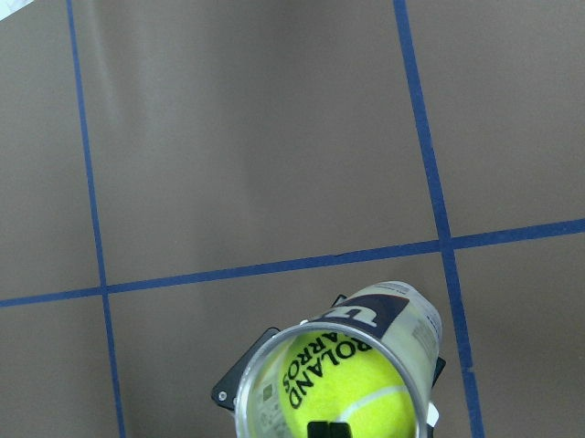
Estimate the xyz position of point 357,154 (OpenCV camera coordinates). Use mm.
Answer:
(59, -57, 381)

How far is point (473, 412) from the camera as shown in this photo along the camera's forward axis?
343mm

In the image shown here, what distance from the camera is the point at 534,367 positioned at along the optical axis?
12.77 inches

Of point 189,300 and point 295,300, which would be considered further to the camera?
point 189,300

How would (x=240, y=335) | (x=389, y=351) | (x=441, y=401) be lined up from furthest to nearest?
1. (x=240, y=335)
2. (x=441, y=401)
3. (x=389, y=351)

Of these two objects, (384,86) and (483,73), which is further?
(384,86)

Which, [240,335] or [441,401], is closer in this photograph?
[441,401]

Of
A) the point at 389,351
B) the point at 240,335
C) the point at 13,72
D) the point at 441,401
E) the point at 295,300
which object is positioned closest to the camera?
the point at 389,351

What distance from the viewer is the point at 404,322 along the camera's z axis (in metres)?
0.197

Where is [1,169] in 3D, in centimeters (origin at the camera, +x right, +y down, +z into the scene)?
(-41.8, -6.9, 60.2)

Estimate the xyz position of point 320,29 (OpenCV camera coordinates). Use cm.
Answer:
(2.6, -17.6, 39.5)

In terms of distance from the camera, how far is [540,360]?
0.323 meters

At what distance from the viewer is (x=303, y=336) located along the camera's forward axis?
186 mm

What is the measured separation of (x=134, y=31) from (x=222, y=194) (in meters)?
0.229

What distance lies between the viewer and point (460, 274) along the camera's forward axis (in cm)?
34.7

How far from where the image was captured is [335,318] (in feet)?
0.586

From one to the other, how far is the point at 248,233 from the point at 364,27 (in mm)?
223

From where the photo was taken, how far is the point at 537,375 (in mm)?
324

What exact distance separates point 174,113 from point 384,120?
236 mm

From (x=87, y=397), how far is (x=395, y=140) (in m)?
0.487

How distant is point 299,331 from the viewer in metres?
0.178

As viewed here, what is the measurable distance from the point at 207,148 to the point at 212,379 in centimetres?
24.8

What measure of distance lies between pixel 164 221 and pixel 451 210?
303 mm
